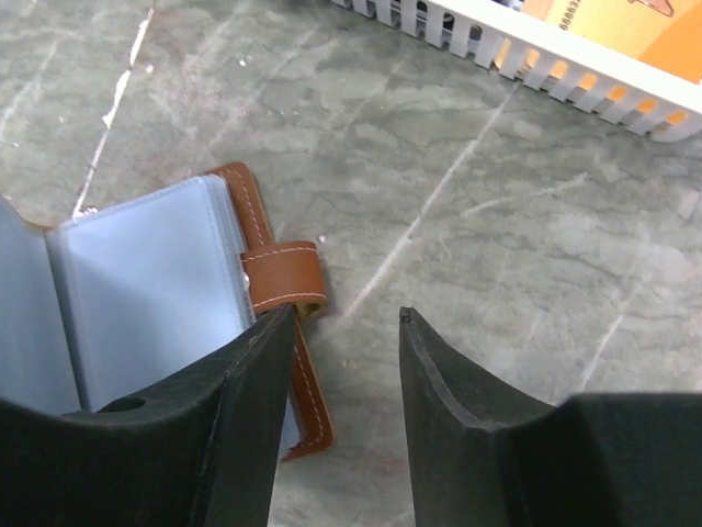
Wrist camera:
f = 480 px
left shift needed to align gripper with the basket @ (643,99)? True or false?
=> false
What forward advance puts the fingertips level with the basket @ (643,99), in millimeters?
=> 48 mm forward.
